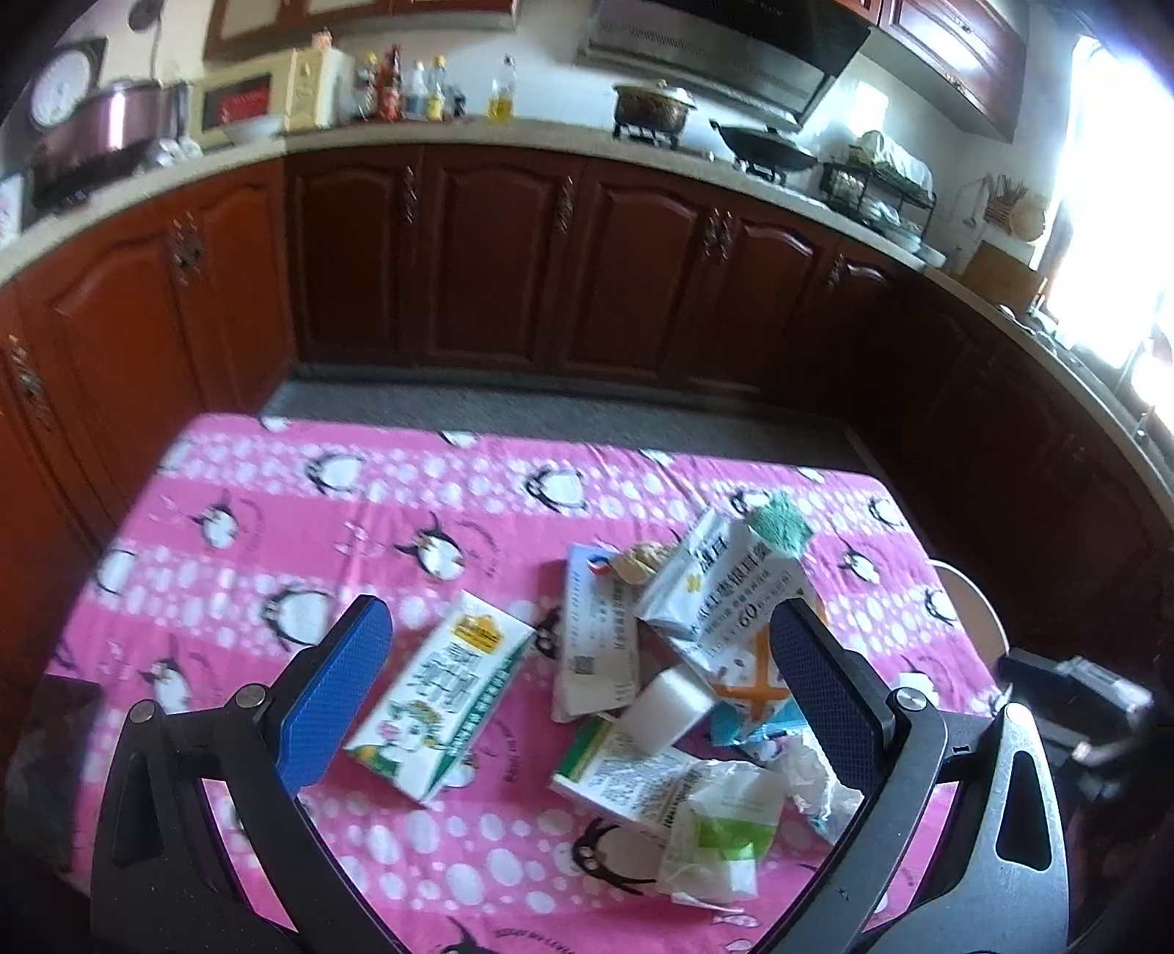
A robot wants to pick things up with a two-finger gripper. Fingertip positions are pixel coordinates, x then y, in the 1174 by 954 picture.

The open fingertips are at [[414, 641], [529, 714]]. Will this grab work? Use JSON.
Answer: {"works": true}

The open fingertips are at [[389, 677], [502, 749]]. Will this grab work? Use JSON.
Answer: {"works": true}

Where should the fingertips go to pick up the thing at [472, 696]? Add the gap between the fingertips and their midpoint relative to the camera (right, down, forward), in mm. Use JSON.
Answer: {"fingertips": [[390, 661], [513, 753]], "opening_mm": 89, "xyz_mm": [-74, 127, 223]}

